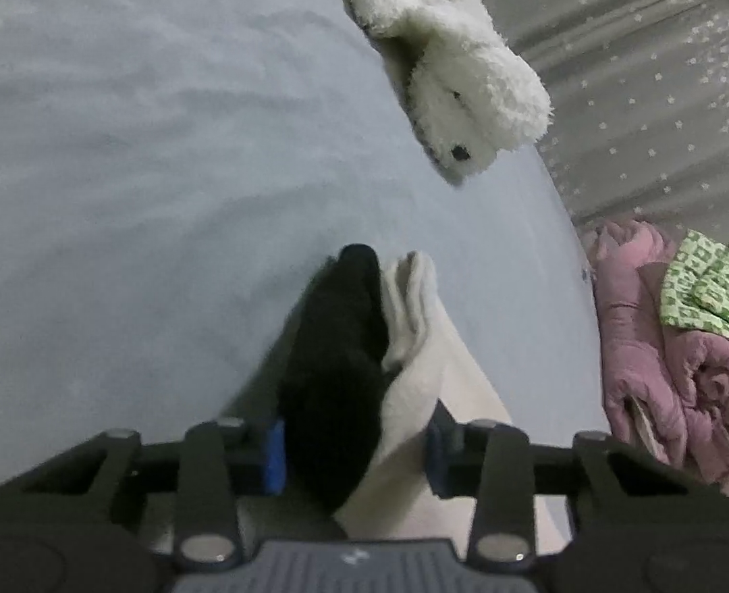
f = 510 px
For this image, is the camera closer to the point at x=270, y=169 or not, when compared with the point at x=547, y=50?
Yes

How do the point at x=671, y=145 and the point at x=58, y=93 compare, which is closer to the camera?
point at x=58, y=93

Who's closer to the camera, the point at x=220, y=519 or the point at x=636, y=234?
point at x=220, y=519

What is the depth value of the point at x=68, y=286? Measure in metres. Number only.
0.110

